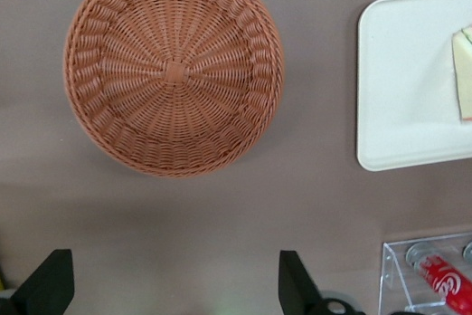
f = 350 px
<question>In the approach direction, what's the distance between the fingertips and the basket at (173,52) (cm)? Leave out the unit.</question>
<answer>35.9</answer>
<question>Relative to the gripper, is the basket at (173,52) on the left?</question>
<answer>yes</answer>
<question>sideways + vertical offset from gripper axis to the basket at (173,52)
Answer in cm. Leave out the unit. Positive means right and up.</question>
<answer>-3.1, 12.3</answer>
